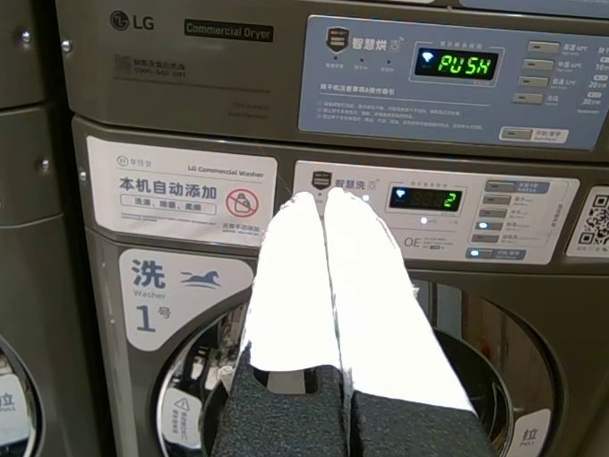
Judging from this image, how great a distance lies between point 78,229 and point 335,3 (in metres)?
0.401

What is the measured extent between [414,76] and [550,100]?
0.126 metres

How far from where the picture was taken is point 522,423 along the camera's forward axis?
78.8 centimetres

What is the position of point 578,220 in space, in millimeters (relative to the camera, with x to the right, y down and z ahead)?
(280, -8, 613)

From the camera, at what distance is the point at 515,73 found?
51.6cm

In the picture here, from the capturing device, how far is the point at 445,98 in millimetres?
526

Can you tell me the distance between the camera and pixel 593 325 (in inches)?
27.75

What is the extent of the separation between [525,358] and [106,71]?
1.913ft

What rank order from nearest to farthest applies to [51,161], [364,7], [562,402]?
[364,7] → [51,161] → [562,402]

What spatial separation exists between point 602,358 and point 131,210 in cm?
59.6

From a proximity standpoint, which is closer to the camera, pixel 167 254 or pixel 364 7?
pixel 364 7

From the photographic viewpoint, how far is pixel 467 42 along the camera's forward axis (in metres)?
0.500

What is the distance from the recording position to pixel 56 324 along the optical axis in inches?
28.20

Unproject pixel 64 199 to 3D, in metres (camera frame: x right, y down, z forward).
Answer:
(-0.271, -0.033, 0.645)

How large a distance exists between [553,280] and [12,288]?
61.6 cm

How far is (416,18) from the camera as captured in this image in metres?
0.489

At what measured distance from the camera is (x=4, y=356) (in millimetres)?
721

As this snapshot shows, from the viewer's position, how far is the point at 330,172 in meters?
0.565

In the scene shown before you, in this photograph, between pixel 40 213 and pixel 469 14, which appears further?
pixel 40 213

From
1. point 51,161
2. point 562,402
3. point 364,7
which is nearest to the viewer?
point 364,7

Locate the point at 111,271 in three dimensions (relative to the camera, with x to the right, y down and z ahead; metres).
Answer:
(-0.216, 0.048, 0.643)

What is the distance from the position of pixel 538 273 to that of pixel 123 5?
1.630ft

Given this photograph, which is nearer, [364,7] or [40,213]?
[364,7]
